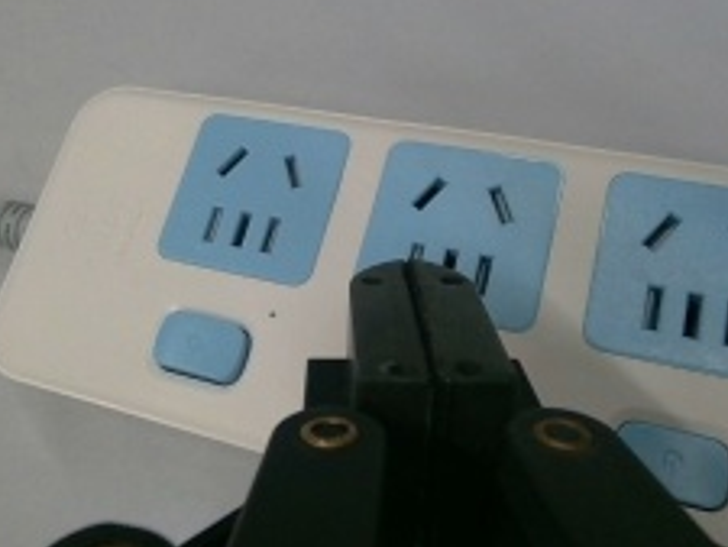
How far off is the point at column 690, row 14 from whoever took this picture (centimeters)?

Its depth is about 17.1 centimeters.

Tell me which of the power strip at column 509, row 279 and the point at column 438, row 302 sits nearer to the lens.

Looks like the point at column 438, row 302.

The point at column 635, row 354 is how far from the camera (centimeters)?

Close to 12.0 centimeters.

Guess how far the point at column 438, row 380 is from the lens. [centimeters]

The camera is 7.5 centimeters from the point at column 438, row 380.

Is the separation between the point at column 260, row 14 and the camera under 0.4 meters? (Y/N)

Y

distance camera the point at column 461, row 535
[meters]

Roughly 0.078 meters.

